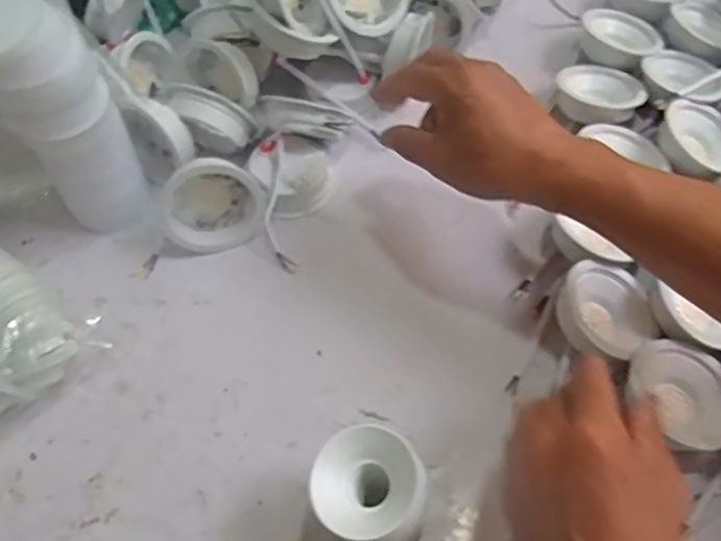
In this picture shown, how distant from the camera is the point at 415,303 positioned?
48.4cm

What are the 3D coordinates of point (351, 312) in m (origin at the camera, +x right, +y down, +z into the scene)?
(-0.006, 0.030, 0.481)

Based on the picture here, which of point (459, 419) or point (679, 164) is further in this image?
point (679, 164)

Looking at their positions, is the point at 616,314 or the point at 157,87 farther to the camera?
the point at 157,87

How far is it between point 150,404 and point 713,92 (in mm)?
488

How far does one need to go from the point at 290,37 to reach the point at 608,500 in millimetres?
384

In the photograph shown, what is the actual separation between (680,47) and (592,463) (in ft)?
1.423

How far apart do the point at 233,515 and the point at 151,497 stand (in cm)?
5.3

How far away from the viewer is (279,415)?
1.478ft

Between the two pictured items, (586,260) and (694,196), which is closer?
(694,196)

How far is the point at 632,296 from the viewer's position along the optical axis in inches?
17.91

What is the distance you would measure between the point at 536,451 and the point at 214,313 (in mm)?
267

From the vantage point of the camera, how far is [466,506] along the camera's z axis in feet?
1.347

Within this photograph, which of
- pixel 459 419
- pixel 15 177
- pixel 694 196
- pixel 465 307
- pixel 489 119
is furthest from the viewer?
pixel 15 177

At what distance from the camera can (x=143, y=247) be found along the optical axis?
51.8cm

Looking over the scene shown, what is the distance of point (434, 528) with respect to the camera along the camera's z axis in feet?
1.330

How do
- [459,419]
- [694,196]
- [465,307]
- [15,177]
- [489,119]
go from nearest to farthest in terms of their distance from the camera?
[694,196] < [489,119] < [459,419] < [465,307] < [15,177]

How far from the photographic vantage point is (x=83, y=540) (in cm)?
41.4

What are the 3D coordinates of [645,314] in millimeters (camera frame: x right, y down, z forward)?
(193, 30, 449)

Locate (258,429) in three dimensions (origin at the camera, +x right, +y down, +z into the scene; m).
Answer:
(-0.066, 0.104, 0.446)

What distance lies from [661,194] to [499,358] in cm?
16.3

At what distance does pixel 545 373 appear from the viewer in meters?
0.443

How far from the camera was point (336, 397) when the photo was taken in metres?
0.452
